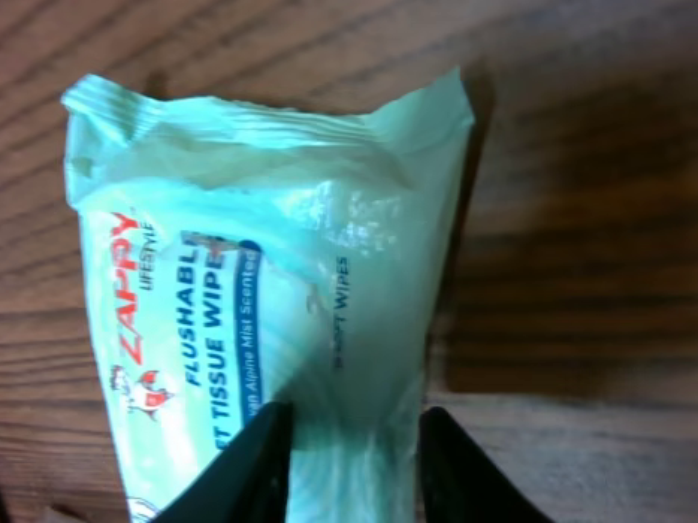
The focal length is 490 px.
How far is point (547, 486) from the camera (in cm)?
10.5
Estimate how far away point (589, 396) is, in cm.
9.6
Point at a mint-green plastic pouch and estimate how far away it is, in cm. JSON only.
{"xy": [266, 214], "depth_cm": 9.1}
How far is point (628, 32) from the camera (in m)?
0.08
